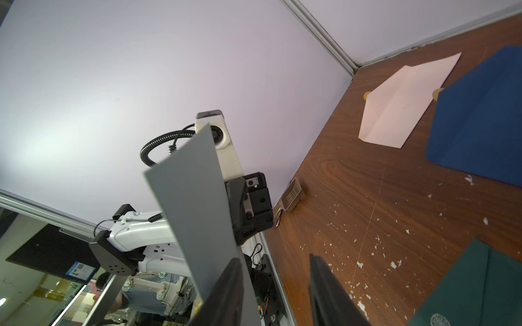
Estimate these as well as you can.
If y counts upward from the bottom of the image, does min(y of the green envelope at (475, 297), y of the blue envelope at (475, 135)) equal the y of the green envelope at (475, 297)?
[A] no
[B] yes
[B] yes
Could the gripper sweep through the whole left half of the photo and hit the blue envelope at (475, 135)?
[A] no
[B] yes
[A] no
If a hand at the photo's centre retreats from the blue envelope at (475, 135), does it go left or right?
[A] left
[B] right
[A] left
